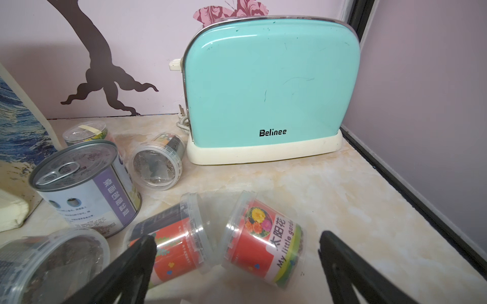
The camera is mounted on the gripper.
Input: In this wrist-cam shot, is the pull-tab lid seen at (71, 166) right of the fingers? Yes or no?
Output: No
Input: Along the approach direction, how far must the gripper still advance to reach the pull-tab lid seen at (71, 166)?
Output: 8.9 centimetres
